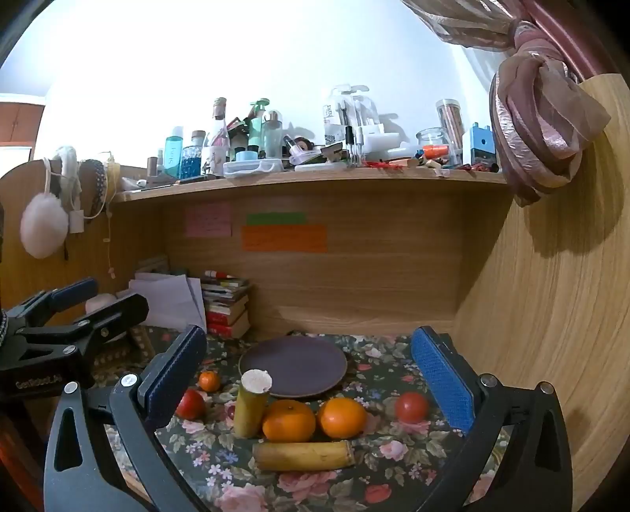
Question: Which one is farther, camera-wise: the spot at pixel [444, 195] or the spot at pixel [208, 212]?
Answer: The spot at pixel [208, 212]

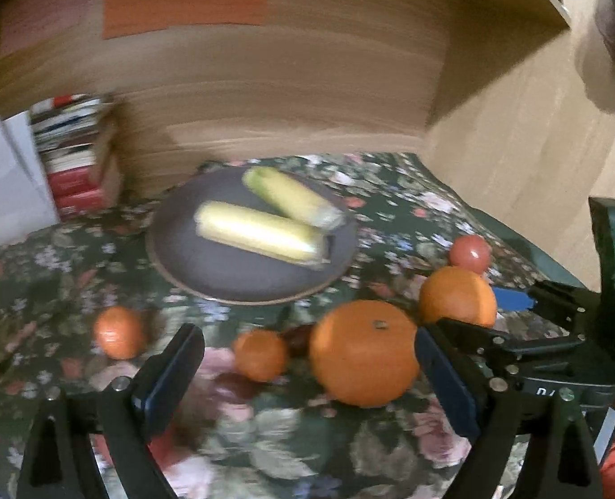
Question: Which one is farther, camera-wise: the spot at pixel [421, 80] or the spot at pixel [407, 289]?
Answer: The spot at pixel [421, 80]

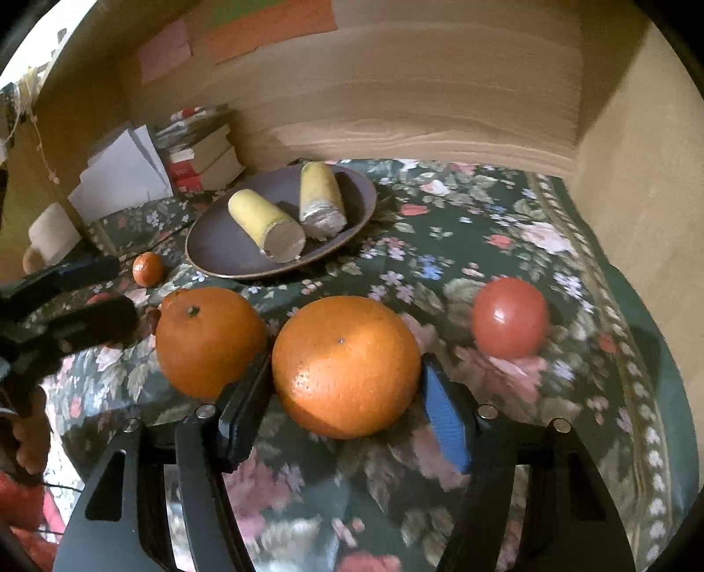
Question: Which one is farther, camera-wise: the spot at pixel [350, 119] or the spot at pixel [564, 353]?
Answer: The spot at pixel [350, 119]

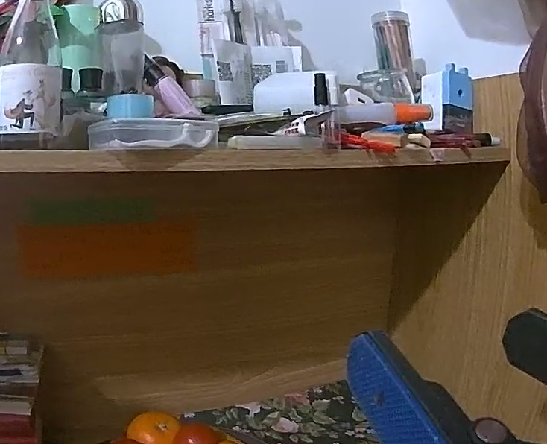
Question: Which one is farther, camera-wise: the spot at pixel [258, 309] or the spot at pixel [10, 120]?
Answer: The spot at pixel [258, 309]

